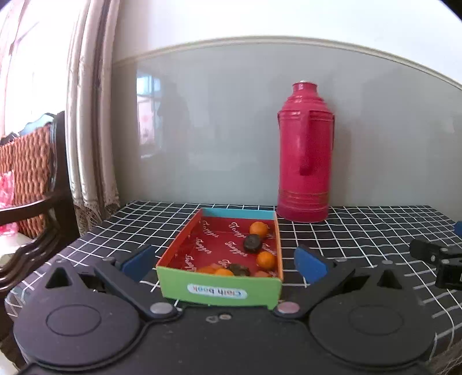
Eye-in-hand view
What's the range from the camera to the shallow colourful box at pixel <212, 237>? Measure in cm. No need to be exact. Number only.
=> 47
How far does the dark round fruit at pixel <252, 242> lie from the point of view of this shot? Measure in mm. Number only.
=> 408
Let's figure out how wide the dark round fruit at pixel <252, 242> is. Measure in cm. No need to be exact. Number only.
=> 4
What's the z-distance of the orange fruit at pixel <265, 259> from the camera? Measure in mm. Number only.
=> 351
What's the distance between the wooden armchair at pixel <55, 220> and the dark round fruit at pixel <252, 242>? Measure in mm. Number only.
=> 763
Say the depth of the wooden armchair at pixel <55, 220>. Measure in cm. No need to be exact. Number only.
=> 65
